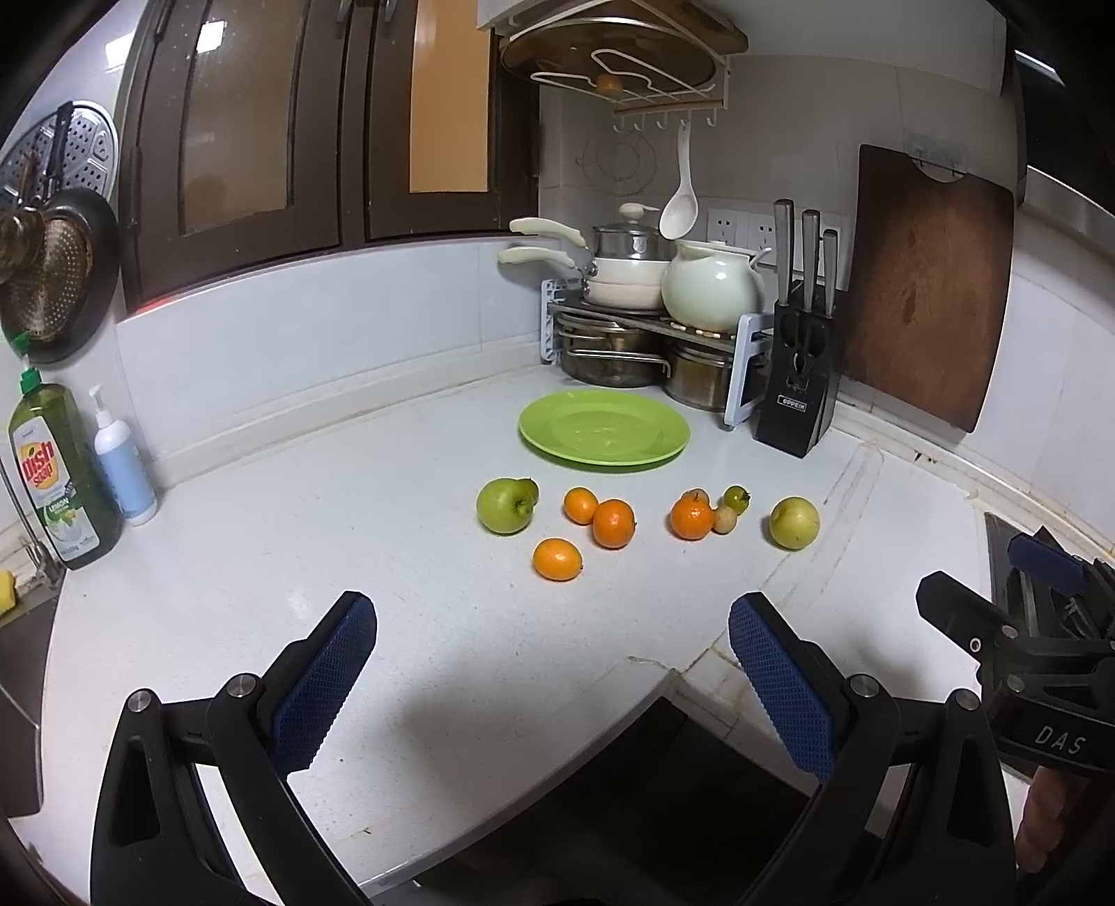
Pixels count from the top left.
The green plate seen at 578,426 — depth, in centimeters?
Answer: Approximately 57.9 cm.
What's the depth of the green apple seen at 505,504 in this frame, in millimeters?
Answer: Approximately 365 mm.
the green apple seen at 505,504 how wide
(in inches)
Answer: Approximately 2.0 in.
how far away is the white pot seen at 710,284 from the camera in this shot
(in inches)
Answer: Approximately 20.3 in.
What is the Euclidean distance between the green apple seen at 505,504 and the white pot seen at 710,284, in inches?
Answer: Approximately 16.1 in.
